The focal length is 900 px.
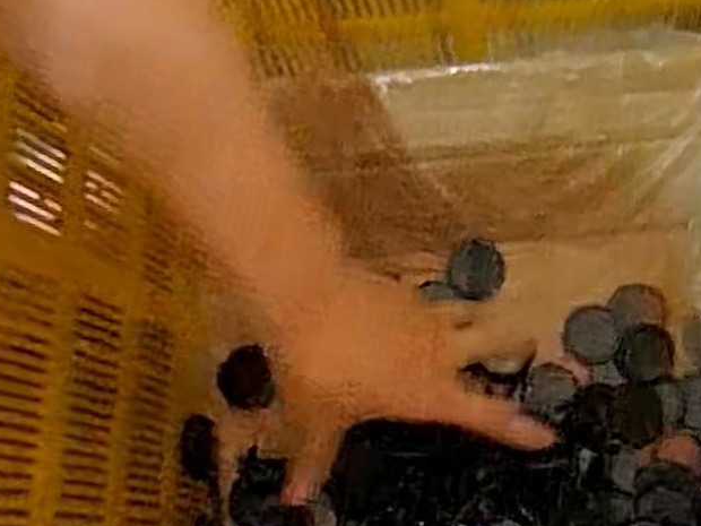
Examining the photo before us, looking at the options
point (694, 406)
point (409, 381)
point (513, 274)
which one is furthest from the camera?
point (513, 274)

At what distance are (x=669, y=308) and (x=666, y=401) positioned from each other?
0.054m

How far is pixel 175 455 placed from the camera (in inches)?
20.78

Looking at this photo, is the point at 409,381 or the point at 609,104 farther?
the point at 609,104

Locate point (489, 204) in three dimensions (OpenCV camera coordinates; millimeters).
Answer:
(81, -34, 532)

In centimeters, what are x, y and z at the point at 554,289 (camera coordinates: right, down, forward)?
(12.3, 1.7, 54.1)

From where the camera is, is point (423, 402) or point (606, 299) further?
point (606, 299)

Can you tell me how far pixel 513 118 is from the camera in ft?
1.659

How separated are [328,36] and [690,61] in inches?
8.09

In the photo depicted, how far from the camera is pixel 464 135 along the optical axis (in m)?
0.517

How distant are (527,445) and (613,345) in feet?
0.324

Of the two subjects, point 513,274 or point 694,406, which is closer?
point 694,406

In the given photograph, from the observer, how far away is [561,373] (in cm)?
51.9

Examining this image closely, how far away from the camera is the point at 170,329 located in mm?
529

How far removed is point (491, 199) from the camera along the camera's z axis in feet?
1.741

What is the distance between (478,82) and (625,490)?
0.793 ft

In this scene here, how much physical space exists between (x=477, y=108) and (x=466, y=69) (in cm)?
2.3

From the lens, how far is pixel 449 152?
1.717ft

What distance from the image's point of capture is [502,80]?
0.497 metres

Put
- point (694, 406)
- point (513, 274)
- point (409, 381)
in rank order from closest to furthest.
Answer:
1. point (409, 381)
2. point (694, 406)
3. point (513, 274)

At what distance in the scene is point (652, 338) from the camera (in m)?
0.510

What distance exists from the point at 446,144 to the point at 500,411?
0.160 m

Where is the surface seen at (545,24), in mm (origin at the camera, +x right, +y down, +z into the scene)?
(108, -135, 494)
